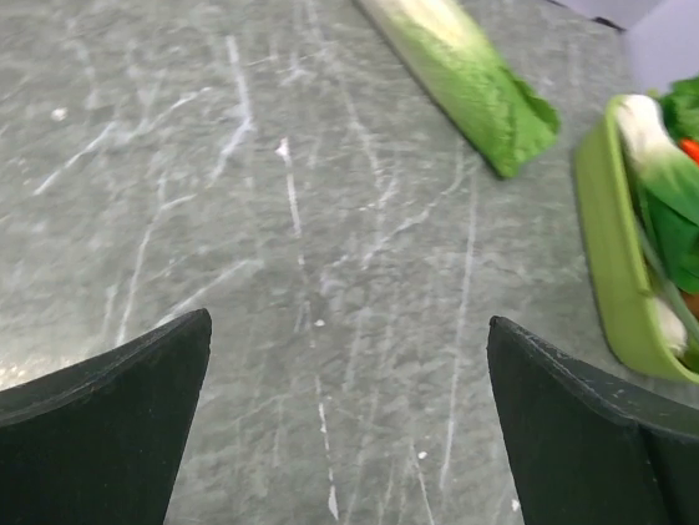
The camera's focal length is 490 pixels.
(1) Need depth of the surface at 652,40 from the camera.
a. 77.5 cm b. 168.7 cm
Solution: a
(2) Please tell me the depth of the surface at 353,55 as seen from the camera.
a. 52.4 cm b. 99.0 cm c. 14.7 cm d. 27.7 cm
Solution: a
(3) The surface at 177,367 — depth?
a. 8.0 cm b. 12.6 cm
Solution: b
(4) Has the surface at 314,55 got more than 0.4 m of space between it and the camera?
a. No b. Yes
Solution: b
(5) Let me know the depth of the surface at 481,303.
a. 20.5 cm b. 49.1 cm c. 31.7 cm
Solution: b
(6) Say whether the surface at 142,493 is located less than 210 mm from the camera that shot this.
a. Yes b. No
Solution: a
